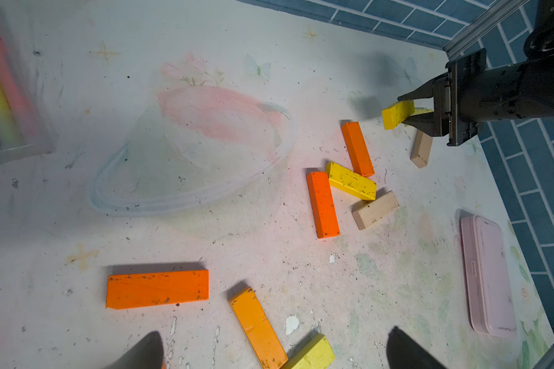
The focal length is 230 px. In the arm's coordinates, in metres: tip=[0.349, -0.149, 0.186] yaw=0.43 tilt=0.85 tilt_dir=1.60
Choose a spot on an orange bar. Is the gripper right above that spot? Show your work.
Orange bar: at (164, 288)
Spot straight below the gripper: (208, 298)
Offset right in the image: about -0.044 m
Offset up in the image: about 0.011 m
Image right, in the arm's axes = (cos(yaw), sin(yaw)) = (cos(0.43), sin(0.43)) = (0.909, 0.417)
Image up, in the arm's axes = (-sin(yaw), cos(yaw)) = (-0.417, 0.909)
Move = offset right * image right + offset up * image up = -0.044 * (0.909, 0.417) + 0.011 * (-0.417, 0.909) = (-0.045, -0.008) m
Target = tip + move = (0.349, -0.149) + (-0.045, -0.008) = (0.304, -0.157) m
Length of the move = sqrt((-0.045)^2 + (-0.008)^2) = 0.046 m
Lined up (within 0.02 m)? 0.046 >= 0.02, so no
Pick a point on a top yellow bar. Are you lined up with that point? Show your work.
Top yellow bar: at (346, 179)
Spot straight below the gripper: (208, 298)
Offset right in the image: about 0.184 m
Offset up in the image: about 0.151 m
Image right, in the arm's axes = (cos(yaw), sin(yaw)) = (cos(0.43), sin(0.43)) = (0.909, 0.417)
Image up, in the arm's axes = (-sin(yaw), cos(yaw)) = (-0.417, 0.909)
Move = offset right * image right + offset up * image up = 0.184 * (0.909, 0.417) + 0.151 * (-0.417, 0.909) = (0.104, 0.214) m
Target = tip + move = (0.349, -0.149) + (0.104, 0.214) = (0.453, 0.065) m
Length of the move = sqrt(0.104^2 + 0.214^2) = 0.238 m
Lined up (within 0.02 m)? 0.238 >= 0.02, so no
